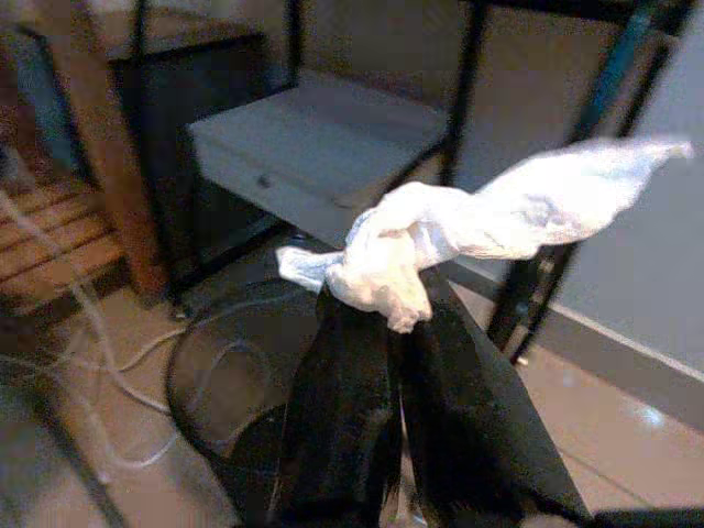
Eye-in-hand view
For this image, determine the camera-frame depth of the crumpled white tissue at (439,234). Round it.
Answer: 7 cm.
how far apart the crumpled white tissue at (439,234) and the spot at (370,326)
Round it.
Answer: 2 cm.
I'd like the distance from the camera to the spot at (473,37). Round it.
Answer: 59 cm.
